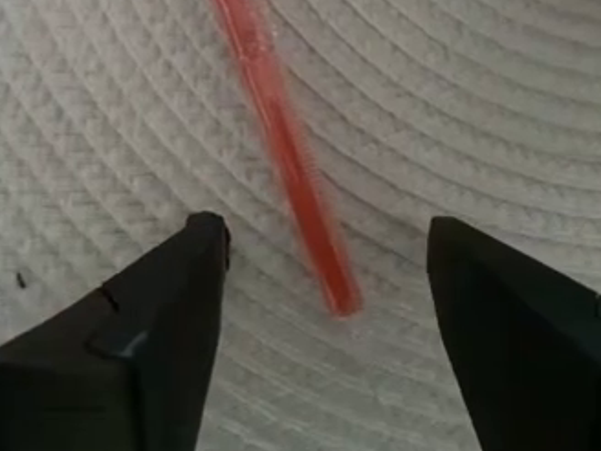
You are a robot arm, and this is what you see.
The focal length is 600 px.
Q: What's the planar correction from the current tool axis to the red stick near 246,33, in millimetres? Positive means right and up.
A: [-12, 36]
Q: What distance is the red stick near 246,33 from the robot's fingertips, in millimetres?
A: 40
